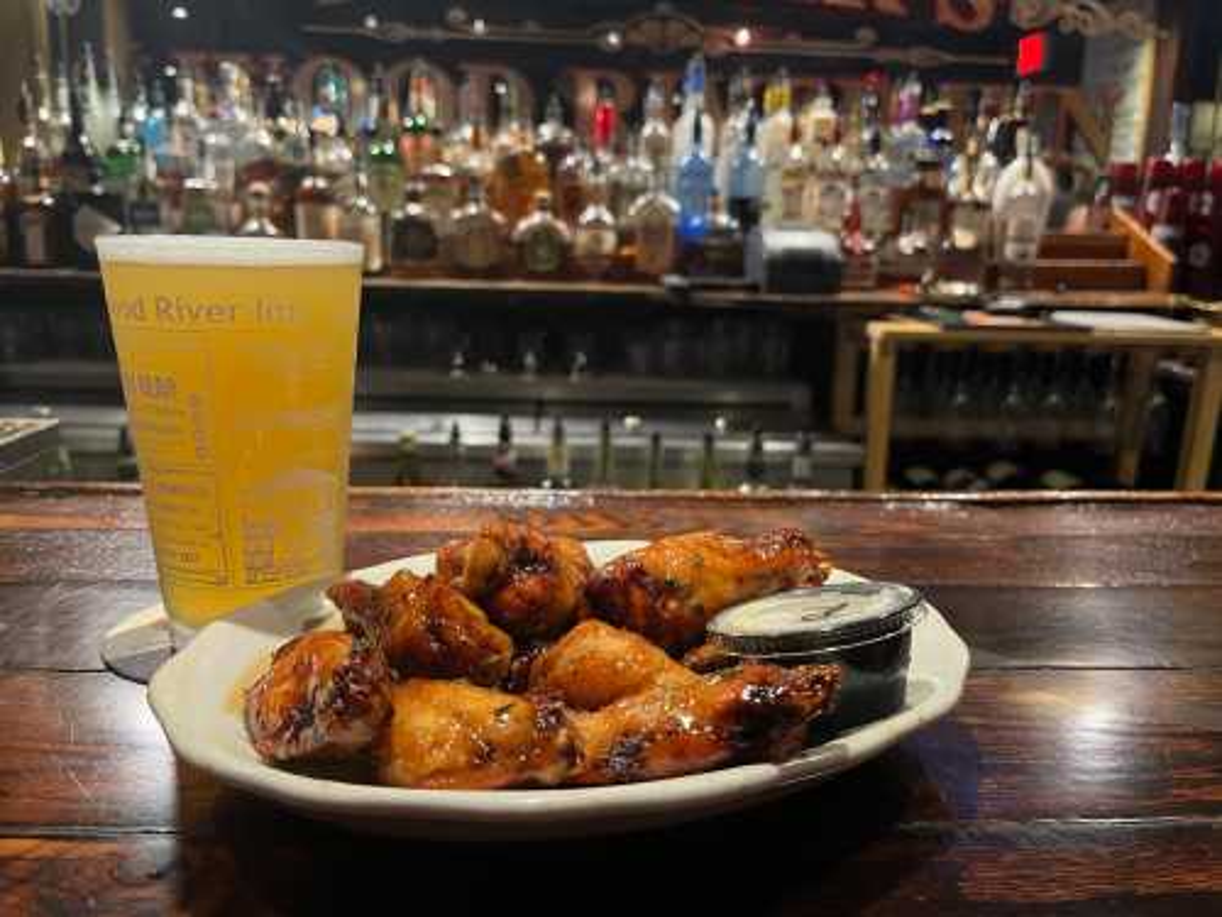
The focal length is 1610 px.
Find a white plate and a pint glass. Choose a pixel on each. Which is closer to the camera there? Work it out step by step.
White plate: at (502, 813), depth ≈ 49.2 cm
Pint glass: at (235, 412), depth ≈ 63.7 cm
Comparison: 49.2 < 63.7
Closer to the camera: white plate
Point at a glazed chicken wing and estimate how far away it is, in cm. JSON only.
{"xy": [702, 722], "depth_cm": 52.4}
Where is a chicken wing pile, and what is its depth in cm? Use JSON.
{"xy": [543, 668], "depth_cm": 60.0}
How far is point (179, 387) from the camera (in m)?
0.632
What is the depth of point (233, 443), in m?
0.639
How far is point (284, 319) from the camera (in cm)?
63.7
